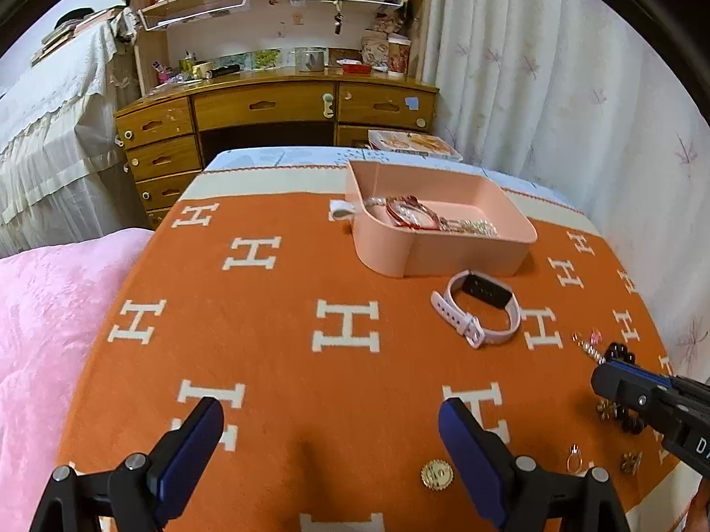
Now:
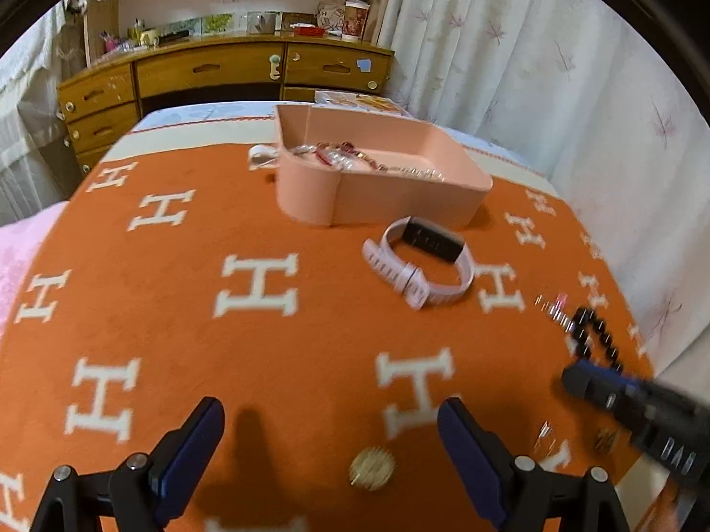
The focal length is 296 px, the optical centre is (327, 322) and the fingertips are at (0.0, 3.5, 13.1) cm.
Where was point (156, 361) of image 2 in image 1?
[260, 387]
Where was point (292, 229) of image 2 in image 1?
[371, 278]
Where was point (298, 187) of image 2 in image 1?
[377, 243]
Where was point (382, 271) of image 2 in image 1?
[447, 317]
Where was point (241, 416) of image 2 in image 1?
[336, 433]
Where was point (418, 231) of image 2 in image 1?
[475, 282]
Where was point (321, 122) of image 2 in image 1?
[389, 177]
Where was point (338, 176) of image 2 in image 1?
[412, 237]
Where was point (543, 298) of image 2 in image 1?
[579, 336]
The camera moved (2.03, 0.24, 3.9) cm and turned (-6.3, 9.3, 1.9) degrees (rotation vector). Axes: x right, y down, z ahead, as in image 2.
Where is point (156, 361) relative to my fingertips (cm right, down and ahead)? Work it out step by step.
In image 1: (260, 387)
Lens distortion: too large to triangulate
Depth by eye ≈ 13.7 cm
Right of the camera ≈ -9.1 cm
Down from the camera ≈ 2.1 cm
From the fingertips = (right, down, depth) - fingertips = (-9.1, 2.1, 13.7) - (0.0, 3.5, 13.1) = (-9.1, -1.4, 0.6) cm
Would the fingertips close on that exact spot? no
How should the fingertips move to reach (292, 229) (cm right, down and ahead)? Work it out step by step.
In image 1: (371, 278)
Lens distortion: too large to triangulate
Depth by eye ≈ 19.7 cm
Right of the camera ≈ -2.5 cm
Down from the camera ≈ -6.5 cm
From the fingertips = (right, down, depth) - fingertips = (-2.5, -6.5, 19.7) - (0.0, 3.5, 13.1) = (-2.5, -10.0, 6.6) cm
Would the fingertips close on that exact spot? no
